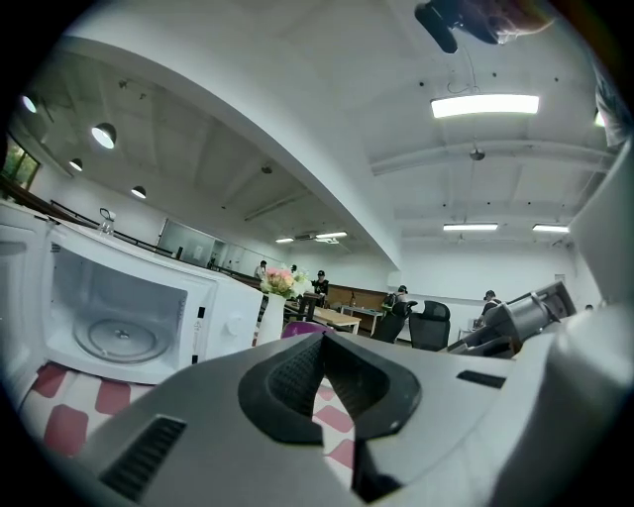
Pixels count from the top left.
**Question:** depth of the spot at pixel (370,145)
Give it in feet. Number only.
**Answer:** 6.8

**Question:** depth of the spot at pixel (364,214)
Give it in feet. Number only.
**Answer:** 7.5

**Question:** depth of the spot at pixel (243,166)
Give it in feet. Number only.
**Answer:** 9.4

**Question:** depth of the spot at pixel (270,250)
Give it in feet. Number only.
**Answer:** 19.0

